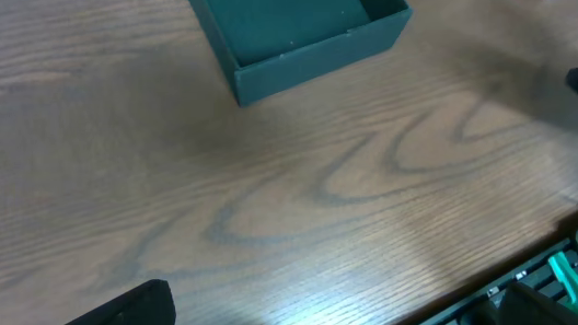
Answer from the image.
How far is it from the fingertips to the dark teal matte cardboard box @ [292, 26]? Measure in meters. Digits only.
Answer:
0.401
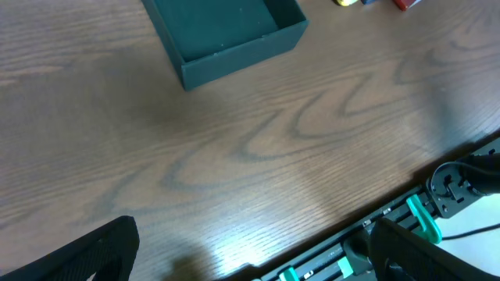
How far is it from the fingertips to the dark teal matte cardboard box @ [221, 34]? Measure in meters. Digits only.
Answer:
0.398
